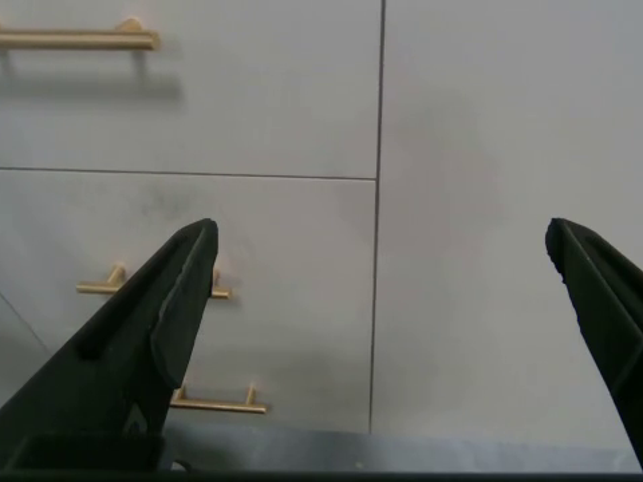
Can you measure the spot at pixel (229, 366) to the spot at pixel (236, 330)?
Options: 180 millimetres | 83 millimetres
83 millimetres

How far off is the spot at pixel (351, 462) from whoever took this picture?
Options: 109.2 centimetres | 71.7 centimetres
71.7 centimetres

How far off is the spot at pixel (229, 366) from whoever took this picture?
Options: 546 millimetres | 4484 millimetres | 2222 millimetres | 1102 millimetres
546 millimetres

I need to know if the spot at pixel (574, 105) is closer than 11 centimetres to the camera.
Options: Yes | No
No

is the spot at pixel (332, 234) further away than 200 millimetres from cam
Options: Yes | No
Yes

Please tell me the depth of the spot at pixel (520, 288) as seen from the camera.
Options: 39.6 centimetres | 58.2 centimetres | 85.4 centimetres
39.6 centimetres

